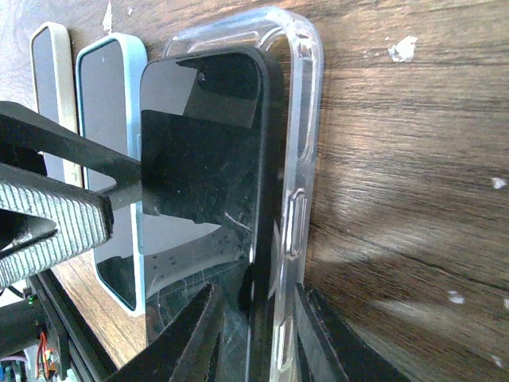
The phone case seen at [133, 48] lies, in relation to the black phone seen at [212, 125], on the left side of it in the image.
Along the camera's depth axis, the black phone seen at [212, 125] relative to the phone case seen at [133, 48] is closer.
